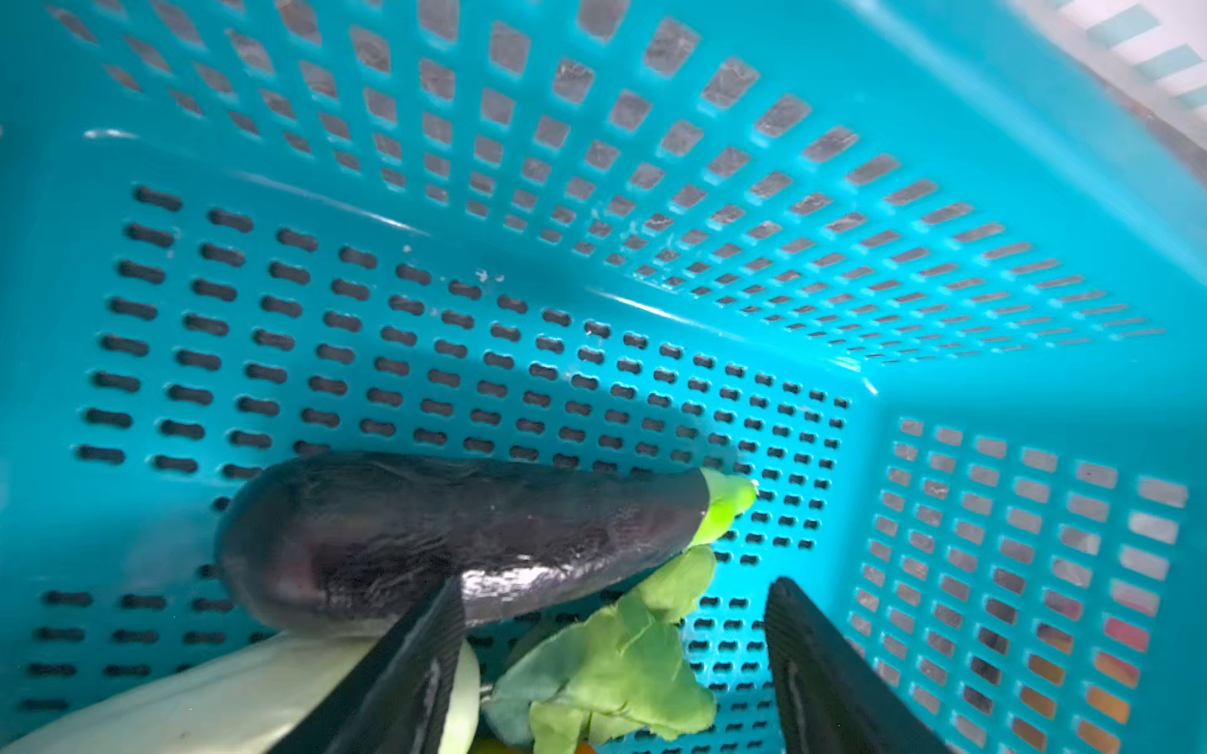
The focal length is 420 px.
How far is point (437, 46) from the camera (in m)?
0.07
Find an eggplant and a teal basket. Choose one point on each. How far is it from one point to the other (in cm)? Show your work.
Eggplant: at (346, 532), depth ≈ 9.6 cm
Teal basket: at (802, 244), depth ≈ 10.6 cm
Offset in the image plane ≈ 12.6 cm
Depth offset = 10.6 - 9.6 = 1.0 cm
Straight-line distance = √(offset in the image plane² + depth offset²) = √(12.6² + 1.0²) = 12.6 cm
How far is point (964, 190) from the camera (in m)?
0.07
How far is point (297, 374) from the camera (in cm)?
12.2
